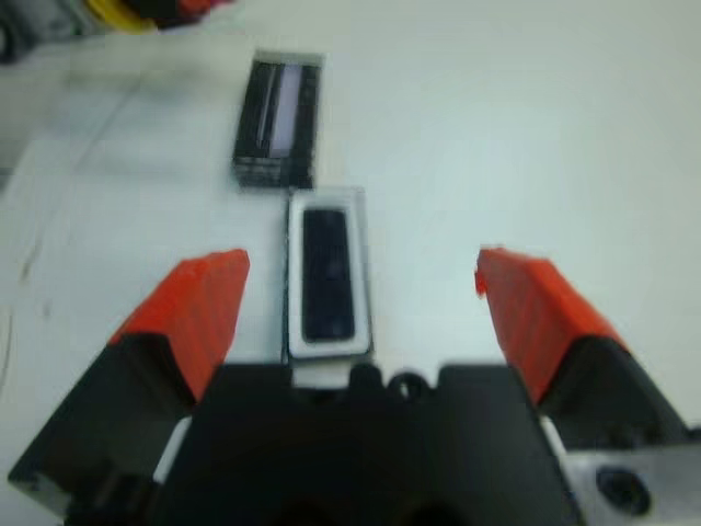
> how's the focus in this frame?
Soft and blurry
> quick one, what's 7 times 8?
56
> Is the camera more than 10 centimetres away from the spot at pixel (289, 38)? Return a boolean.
true
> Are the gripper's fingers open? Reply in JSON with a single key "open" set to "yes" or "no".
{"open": "yes"}
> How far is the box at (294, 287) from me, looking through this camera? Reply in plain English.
I'd say 18 centimetres.
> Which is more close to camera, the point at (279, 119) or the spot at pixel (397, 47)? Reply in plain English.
It's the point at (279, 119).
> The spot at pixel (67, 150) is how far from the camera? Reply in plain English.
That's 23 centimetres.
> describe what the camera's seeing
A gripper with two orange-red fingertips is open over a pale surface, with two small dark-and-light rectangular objects lying end to end ahead of it.
